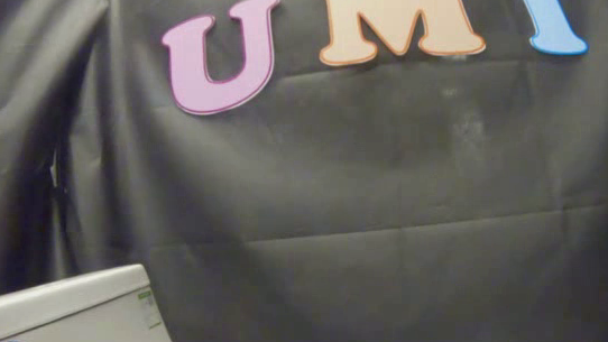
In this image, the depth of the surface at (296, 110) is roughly 30 in.
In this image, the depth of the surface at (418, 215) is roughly 26 in.
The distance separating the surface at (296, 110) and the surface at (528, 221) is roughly 21 in.
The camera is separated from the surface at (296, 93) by 30 in.
